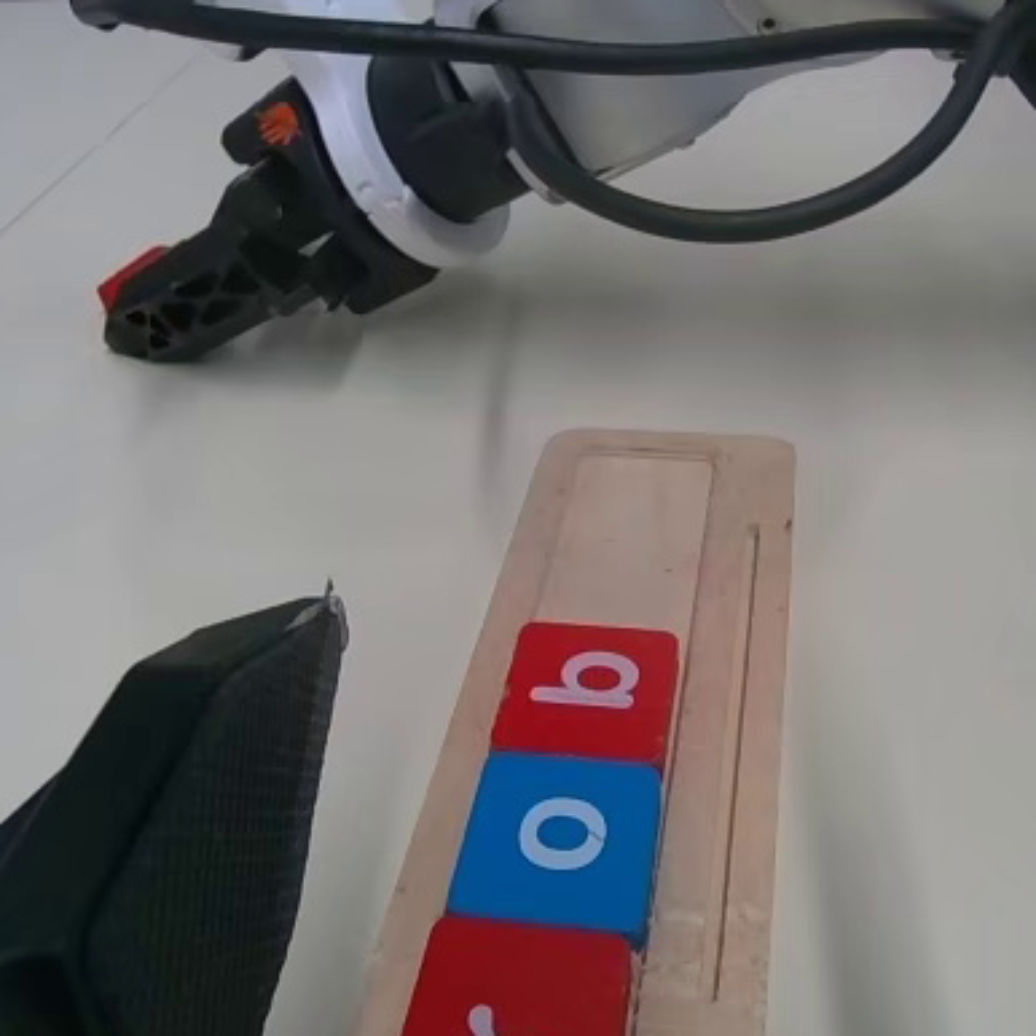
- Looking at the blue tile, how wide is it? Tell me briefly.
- 3.0 centimetres
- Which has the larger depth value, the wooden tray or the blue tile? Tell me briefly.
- That would be the wooden tray.
